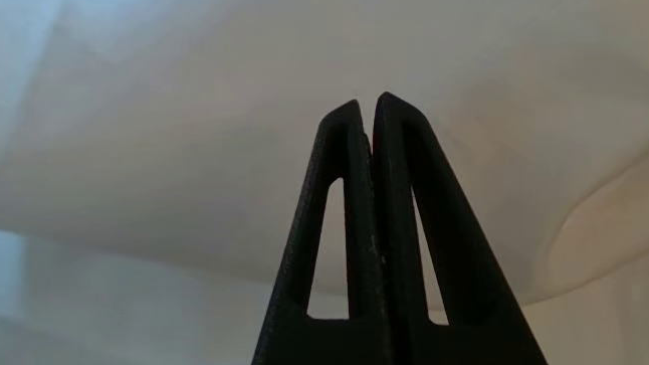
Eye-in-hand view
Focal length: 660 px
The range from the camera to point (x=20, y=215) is 15 centimeters.
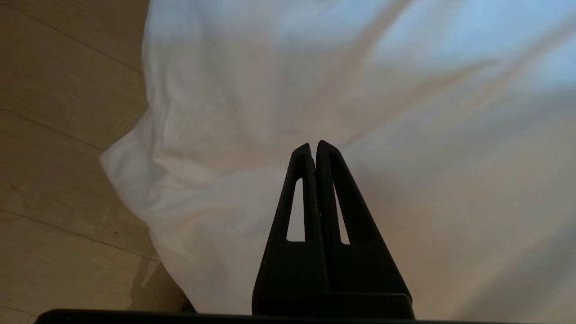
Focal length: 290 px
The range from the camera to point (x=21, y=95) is 59 centimeters.
